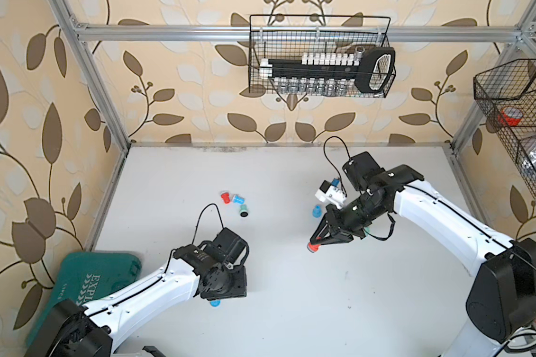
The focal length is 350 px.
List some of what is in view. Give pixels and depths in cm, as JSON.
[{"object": "socket rail tool black", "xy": [373, 68], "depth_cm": 84.5}]
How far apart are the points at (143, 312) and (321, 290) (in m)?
0.53
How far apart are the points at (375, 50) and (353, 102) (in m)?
0.32
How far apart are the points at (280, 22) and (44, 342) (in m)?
0.85
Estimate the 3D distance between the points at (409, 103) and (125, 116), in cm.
93.4
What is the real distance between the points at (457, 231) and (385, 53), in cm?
48.1
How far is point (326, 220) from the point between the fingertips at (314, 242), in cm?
6.9
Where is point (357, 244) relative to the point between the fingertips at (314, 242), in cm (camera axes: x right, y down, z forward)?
9.2, -0.1, -2.9
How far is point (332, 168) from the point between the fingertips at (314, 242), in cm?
17.8
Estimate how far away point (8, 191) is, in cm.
73.2
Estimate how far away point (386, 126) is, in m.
1.20
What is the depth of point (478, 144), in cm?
115.6
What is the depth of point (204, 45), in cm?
97.8
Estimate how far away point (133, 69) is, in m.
1.04
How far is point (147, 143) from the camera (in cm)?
125.1
